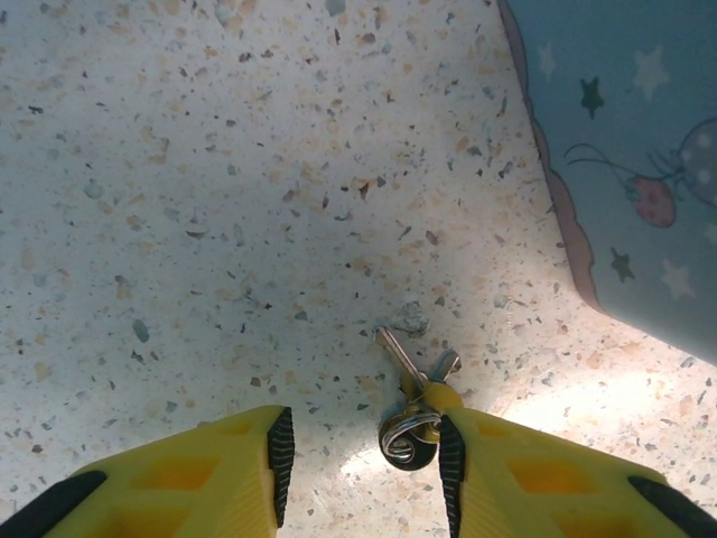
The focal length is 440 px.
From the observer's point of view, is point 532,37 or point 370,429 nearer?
point 532,37

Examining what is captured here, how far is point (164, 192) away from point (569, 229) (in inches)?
3.54

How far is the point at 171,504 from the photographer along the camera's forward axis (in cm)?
5.8

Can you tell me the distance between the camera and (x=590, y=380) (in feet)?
0.345

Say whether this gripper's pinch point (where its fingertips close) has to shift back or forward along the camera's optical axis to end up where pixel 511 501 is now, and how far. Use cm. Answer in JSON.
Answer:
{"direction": "back", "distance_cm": 3.6}

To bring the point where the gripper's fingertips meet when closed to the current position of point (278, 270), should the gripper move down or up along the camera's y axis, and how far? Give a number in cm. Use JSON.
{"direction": "up", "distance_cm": 3.4}

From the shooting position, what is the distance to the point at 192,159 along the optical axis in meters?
0.097

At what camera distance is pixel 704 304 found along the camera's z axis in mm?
59

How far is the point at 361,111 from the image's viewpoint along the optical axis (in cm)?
9.5

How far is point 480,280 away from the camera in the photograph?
0.332 ft

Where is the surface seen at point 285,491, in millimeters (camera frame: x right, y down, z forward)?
(-15, 46, 89)

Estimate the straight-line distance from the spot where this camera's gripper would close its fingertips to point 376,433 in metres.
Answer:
0.015

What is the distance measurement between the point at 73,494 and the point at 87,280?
0.184 ft

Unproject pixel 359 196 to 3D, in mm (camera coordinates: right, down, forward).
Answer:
(0, -16, 98)

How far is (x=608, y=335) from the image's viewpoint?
0.103 m

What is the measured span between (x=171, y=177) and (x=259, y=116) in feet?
0.079

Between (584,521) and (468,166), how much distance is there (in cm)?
6.9

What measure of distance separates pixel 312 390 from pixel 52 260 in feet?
0.222

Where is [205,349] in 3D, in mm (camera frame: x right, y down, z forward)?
(-36, 19, 103)

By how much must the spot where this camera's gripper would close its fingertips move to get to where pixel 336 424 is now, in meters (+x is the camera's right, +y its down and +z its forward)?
(-0.007, 0.004, 0.013)

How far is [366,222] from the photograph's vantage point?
0.325ft

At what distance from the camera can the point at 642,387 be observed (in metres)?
0.105

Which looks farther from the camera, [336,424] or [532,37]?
[336,424]

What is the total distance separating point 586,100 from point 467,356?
0.060m
